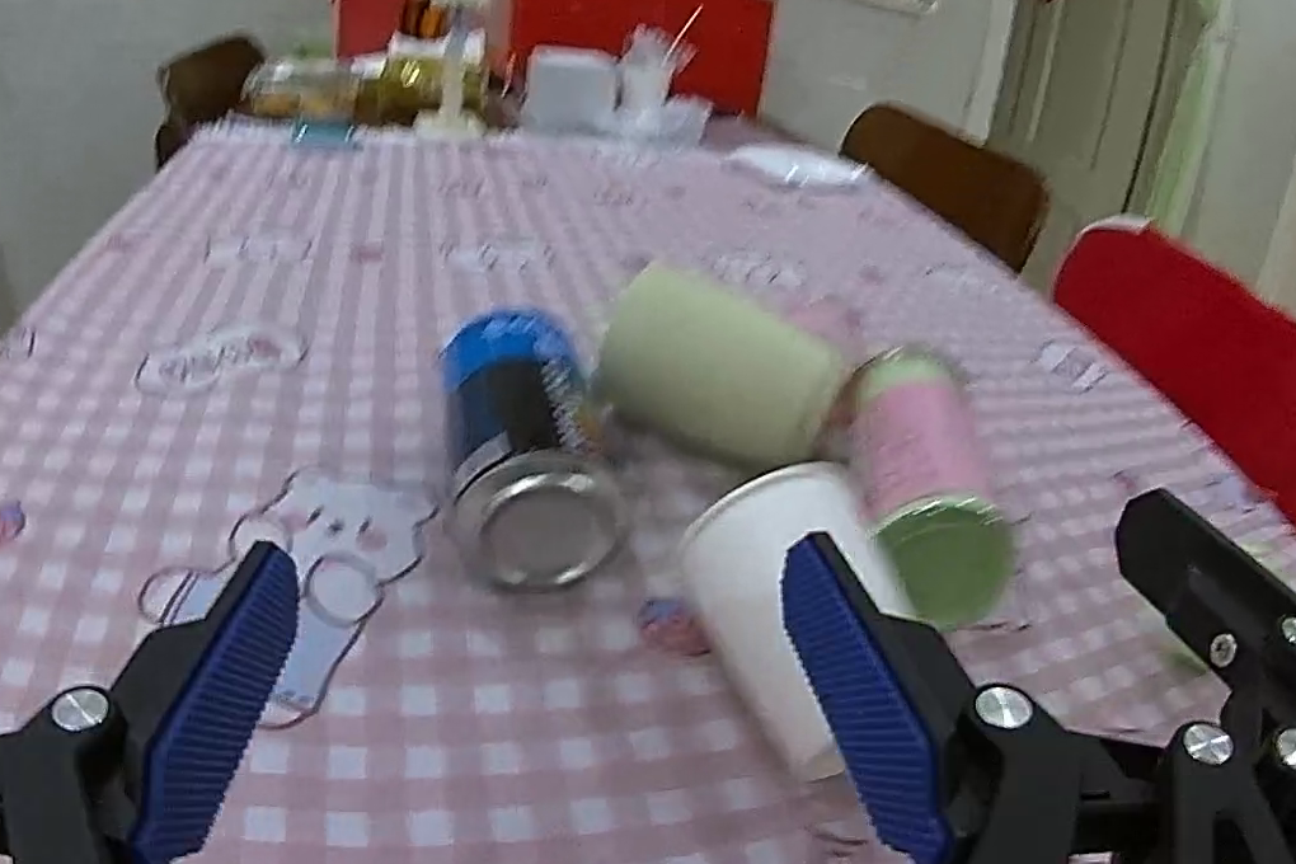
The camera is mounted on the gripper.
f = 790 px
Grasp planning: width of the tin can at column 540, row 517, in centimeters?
Roughly 5.4 cm.
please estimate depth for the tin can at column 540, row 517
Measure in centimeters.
Its depth is about 26.3 cm.
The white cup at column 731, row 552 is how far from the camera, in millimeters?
That's 239 mm.
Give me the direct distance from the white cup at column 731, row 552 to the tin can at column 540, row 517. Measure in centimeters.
Approximately 6.5 cm.
